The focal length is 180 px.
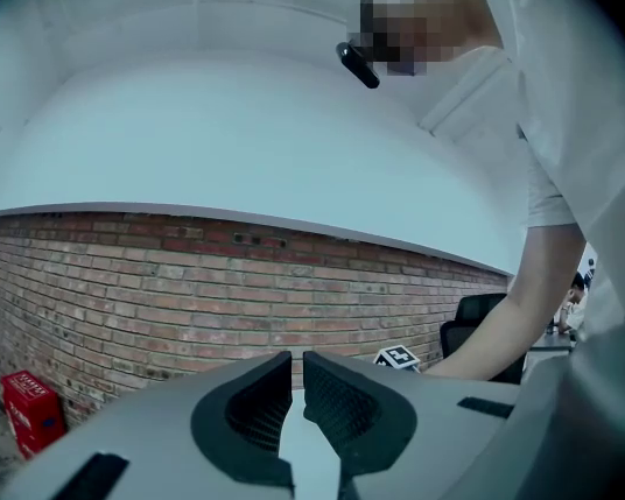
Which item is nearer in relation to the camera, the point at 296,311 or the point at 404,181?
the point at 296,311

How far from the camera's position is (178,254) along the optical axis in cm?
60.0

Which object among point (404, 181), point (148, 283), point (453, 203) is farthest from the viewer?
point (453, 203)

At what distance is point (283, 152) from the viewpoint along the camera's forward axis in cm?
75.8

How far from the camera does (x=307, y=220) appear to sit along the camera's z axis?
27.06 inches

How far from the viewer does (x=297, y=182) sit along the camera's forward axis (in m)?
0.73

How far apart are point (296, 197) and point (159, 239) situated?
611 mm

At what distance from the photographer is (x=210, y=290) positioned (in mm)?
605

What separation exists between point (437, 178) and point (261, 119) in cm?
135.9

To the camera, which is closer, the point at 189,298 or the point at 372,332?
the point at 189,298

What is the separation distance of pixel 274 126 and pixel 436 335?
152.2 centimetres

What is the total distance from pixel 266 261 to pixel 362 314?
0.51 meters

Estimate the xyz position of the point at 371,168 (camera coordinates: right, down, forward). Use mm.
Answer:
(334, -461, 945)

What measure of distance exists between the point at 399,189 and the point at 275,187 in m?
0.73

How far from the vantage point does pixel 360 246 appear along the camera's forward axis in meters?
0.91

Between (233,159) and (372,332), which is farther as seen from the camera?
(372,332)

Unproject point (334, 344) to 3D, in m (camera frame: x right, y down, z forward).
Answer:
(0.101, 0.411, 0.706)

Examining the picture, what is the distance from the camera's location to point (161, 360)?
0.45 metres

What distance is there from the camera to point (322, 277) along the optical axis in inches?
30.85

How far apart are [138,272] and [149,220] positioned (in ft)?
0.77

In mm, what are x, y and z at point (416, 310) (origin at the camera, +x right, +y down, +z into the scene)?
(616, 341, 926)

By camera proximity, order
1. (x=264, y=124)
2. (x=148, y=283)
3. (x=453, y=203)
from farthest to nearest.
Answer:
(x=453, y=203), (x=264, y=124), (x=148, y=283)

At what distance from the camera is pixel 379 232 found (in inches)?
31.84
